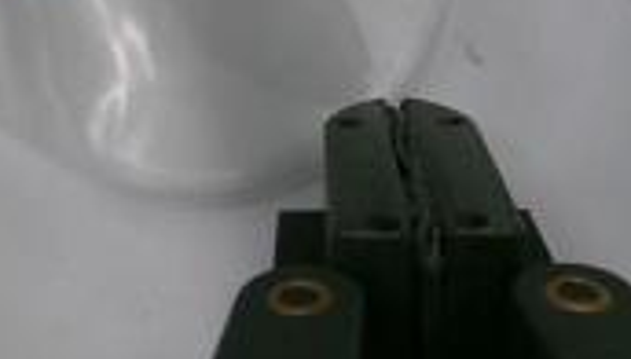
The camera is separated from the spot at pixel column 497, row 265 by 0.07m.
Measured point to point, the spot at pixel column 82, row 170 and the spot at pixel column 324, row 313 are 0.07m apart.
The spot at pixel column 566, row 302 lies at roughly 0.07m from the camera.
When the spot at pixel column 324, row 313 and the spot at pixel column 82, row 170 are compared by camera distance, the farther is the spot at pixel column 82, row 170.
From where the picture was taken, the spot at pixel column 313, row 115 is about 0.11m away.
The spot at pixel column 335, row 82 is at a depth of 0.12m.
